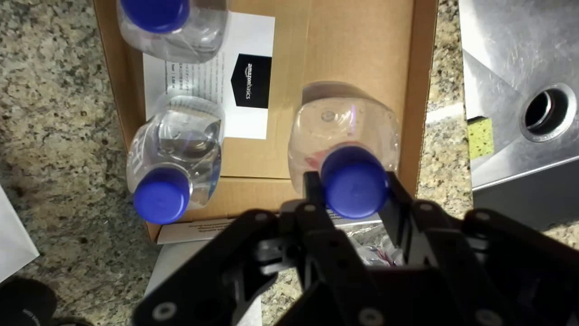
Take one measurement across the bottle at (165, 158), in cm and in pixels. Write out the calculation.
Actual size ≈ 6.1 cm
Edge pixels: (128, 155), (220, 164)
Apparent size = √((220 − 128)² + (164 − 155)²) = 92 px
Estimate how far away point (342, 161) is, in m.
0.157
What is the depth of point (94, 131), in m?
0.371
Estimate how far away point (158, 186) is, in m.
0.187
